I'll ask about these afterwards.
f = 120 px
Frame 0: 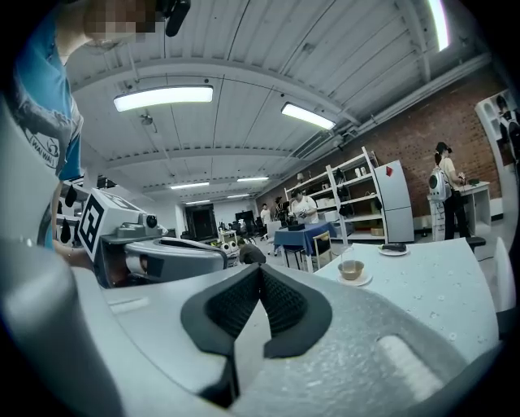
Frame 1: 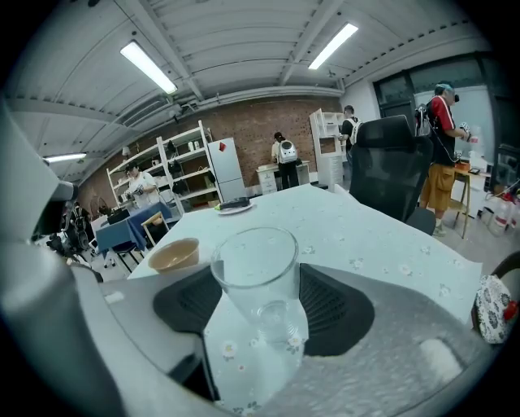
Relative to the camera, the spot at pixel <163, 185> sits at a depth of 2.28 meters.
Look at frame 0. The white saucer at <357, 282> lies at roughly 0.36 meters from the camera.
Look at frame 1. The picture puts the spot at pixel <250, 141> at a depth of 2.83 meters.
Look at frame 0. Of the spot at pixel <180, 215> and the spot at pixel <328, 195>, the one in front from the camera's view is the spot at pixel <328, 195>.
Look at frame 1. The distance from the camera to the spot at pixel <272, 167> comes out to 2.64 meters.
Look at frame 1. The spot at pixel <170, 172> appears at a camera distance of 2.17 meters.
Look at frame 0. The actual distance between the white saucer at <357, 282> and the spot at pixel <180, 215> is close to 6.29 meters.
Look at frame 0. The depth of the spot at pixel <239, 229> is 5.63 meters.
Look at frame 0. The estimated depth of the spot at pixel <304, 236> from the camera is 1.56 meters.
